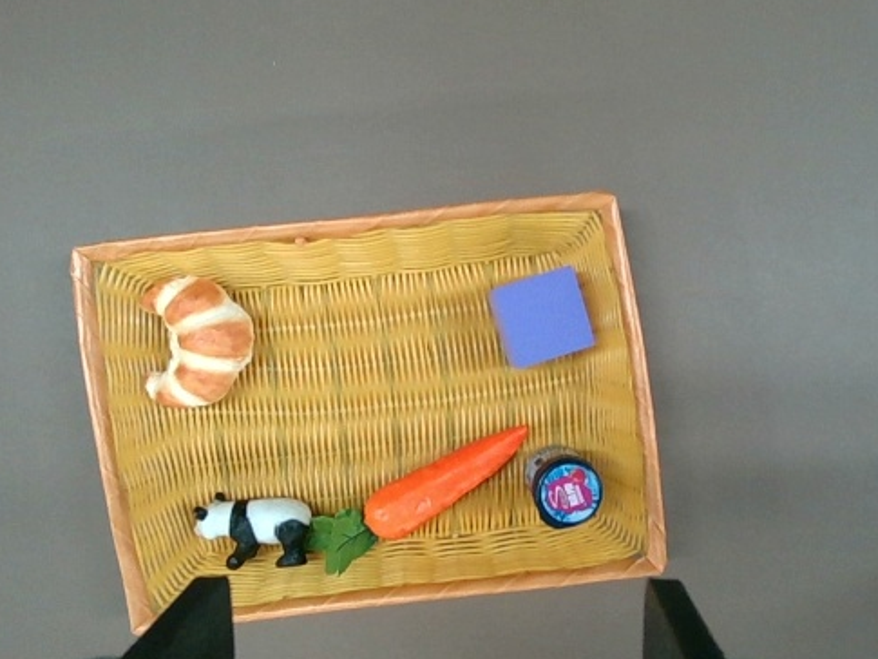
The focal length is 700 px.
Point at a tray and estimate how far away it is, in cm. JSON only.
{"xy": [370, 368], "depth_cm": 56.3}
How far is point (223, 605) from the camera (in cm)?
14.6
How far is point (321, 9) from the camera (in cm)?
55.9
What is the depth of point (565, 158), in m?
0.569
